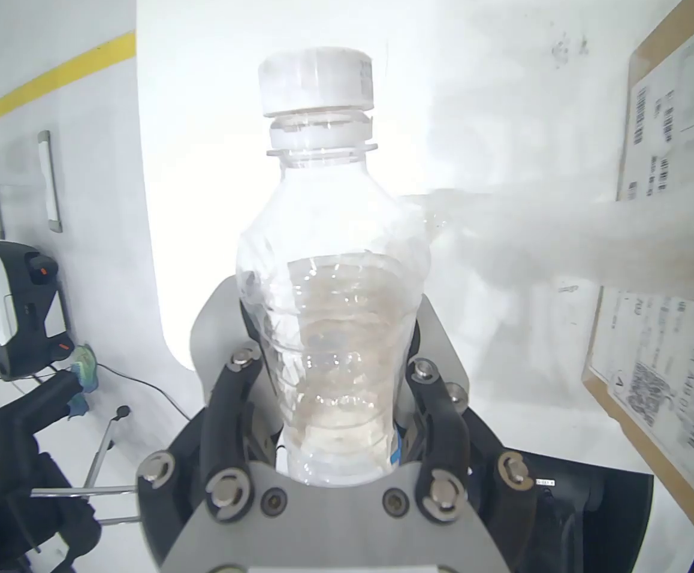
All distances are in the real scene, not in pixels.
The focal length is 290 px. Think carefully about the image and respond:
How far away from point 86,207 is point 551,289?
1698mm

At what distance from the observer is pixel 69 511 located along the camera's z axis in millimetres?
993

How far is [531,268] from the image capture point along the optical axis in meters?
0.221

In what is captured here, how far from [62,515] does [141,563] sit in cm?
123.3

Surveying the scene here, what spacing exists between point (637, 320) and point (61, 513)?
181.4cm

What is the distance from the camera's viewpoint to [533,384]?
0.235 metres

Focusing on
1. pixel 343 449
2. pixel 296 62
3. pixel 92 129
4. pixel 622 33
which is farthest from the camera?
pixel 92 129

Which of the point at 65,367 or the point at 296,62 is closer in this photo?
the point at 296,62

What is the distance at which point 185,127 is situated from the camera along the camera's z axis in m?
0.296

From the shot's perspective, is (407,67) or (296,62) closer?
(296,62)

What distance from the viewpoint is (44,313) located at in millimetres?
1265

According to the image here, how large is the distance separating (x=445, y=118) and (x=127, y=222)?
1.365 metres

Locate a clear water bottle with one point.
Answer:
(325, 233)

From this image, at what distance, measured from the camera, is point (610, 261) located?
0.200m

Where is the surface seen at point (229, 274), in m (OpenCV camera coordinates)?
(-0.130, -0.013, 0.313)

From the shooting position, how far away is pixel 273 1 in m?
0.243

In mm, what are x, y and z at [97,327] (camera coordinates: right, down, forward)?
(-1266, 206, 1355)

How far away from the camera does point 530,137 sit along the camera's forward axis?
20.5cm
